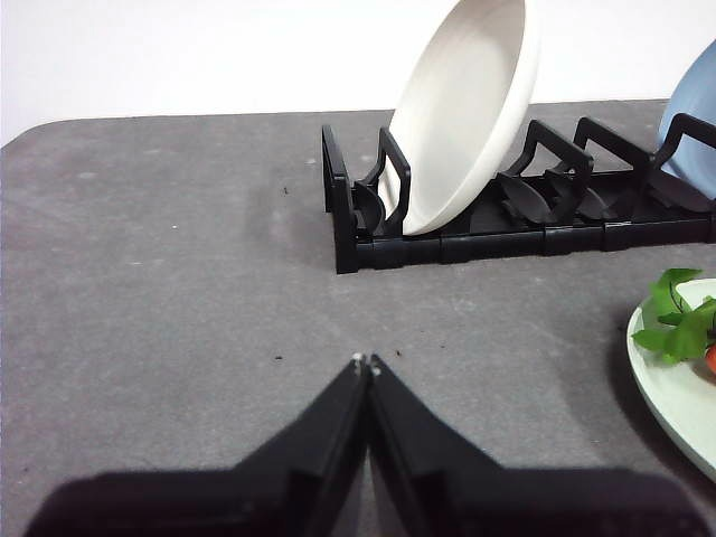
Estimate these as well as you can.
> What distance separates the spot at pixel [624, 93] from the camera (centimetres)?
Approx. 80.1 cm
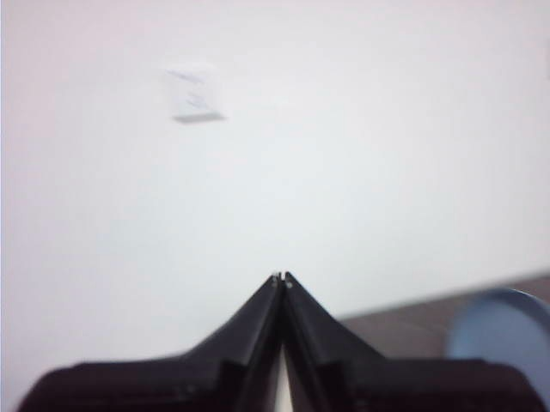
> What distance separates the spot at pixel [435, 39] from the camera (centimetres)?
Approx. 83.6 cm
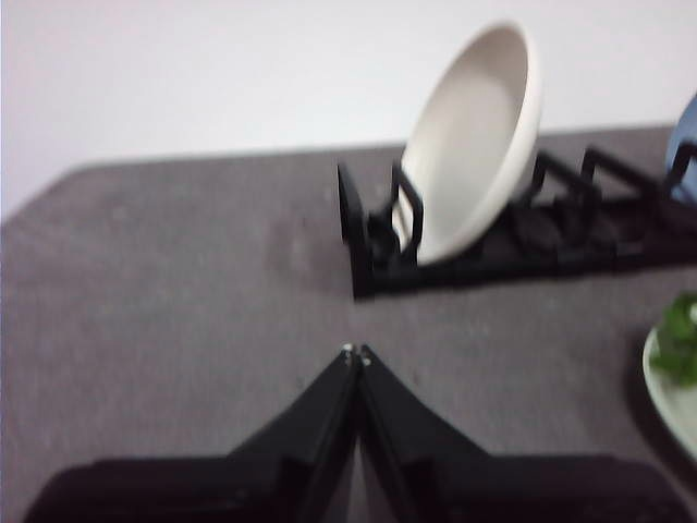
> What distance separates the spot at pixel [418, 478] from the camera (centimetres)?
Approx. 6.4 cm
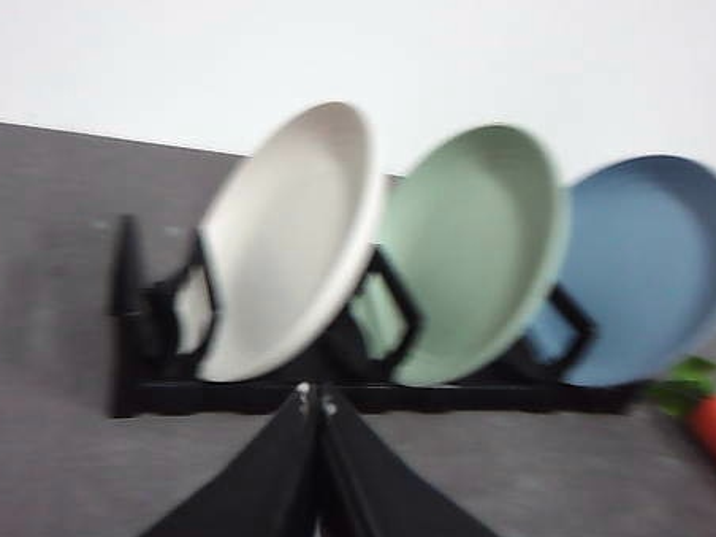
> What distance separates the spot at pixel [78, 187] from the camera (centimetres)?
Approx. 65.4 cm
